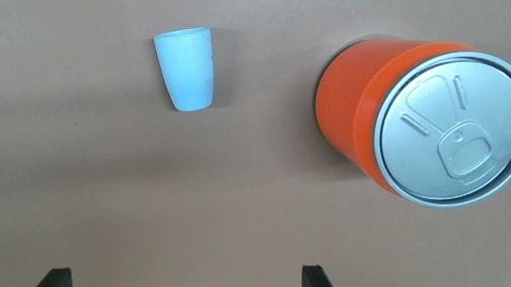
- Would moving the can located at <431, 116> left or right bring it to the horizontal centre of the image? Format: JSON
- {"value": "left"}
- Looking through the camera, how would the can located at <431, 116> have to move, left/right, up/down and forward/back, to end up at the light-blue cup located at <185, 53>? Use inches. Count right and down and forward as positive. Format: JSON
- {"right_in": -10.0, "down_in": -3.4, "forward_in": 4.4}
